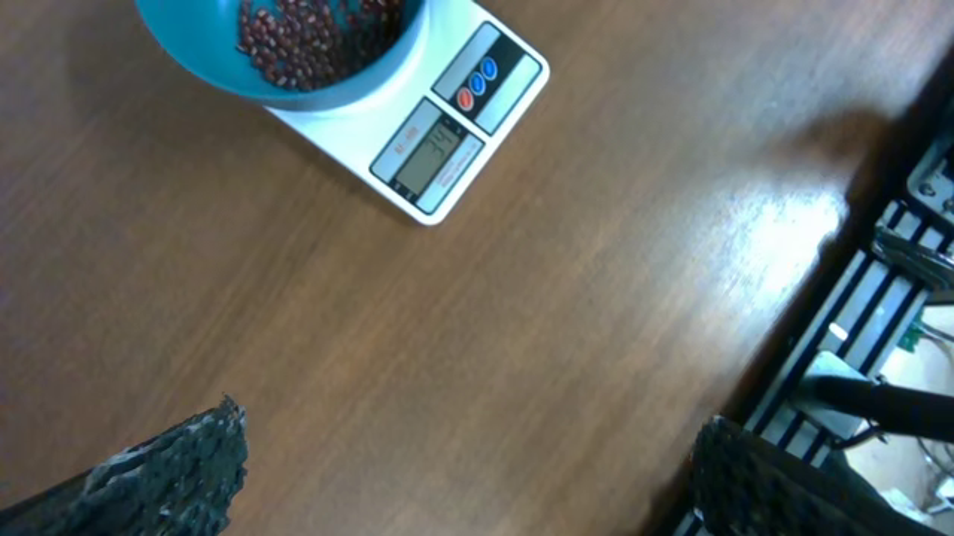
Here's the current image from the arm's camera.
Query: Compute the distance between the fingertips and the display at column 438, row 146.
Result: 280 mm.
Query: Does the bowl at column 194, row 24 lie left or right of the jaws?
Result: Left.
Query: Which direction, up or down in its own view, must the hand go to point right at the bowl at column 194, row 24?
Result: Up.
